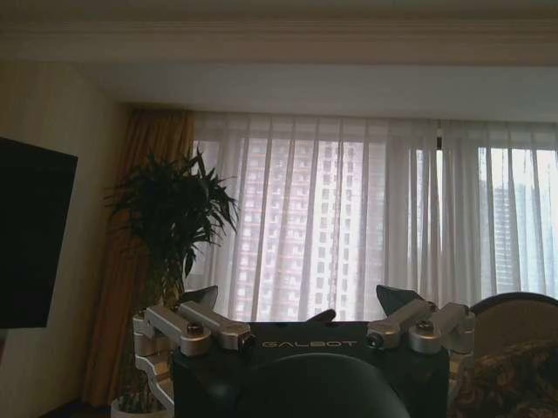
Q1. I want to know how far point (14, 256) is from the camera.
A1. Relative to the camera, point (14, 256) sits at a depth of 169.6cm.

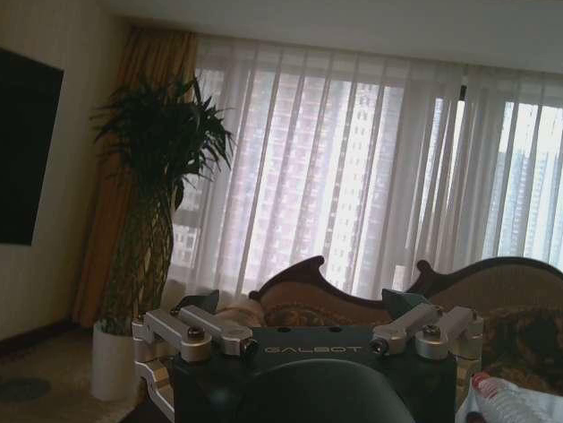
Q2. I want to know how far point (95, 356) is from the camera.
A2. Relative to the camera, point (95, 356) sits at a depth of 178.4cm.

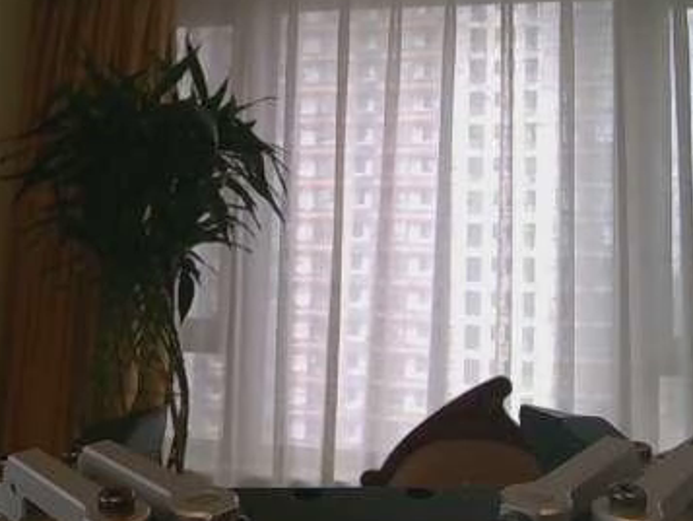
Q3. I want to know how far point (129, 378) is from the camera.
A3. Relative to the camera, point (129, 378) sits at a depth of 205.8cm.

